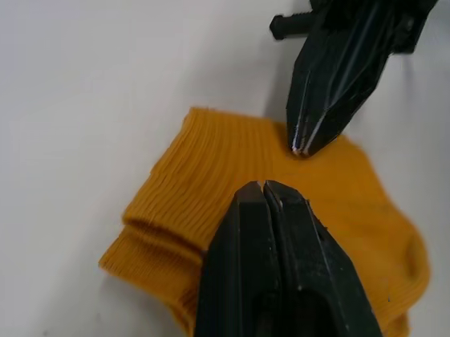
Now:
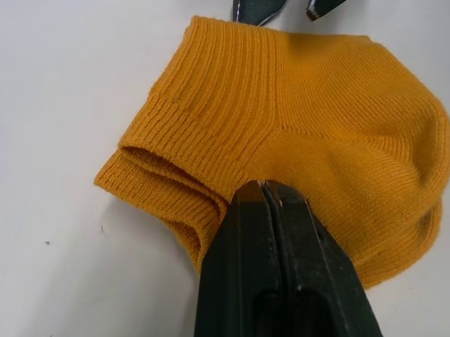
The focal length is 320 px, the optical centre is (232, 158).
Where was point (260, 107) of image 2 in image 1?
hidden
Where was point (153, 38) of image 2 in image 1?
[148, 118]
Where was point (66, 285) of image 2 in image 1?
out of view
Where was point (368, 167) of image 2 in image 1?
hidden
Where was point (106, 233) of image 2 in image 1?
[103, 326]
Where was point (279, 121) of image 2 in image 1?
hidden
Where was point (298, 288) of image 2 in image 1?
on the gripper
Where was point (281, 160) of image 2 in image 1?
hidden
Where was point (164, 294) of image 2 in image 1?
out of view
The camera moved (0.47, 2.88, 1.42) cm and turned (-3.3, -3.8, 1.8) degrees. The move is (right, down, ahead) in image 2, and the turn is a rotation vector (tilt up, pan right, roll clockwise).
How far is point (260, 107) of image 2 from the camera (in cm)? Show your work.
Same point in image 1: hidden, so can't triangulate
Depth ≈ 11.0 cm
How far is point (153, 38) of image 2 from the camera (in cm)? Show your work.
Same point in image 1: (148, 118)
Lens distortion: small
Corrected for the turn = (148, 118) rotated by (3.3, 3.8, -1.8) degrees = (168, 102)
Parallax in y = 102 - 38 = 64 px
Pixels from centre = 102 - 158 = -56 px
Depth = (focal length * move down - pixels from centre * move ahead) / parallax = (320 * 2.88 - (-56) * 1.42) / 64 = (921.6 - (-79.52)) / 64 = 1001.12 / 64 = 15.6 cm
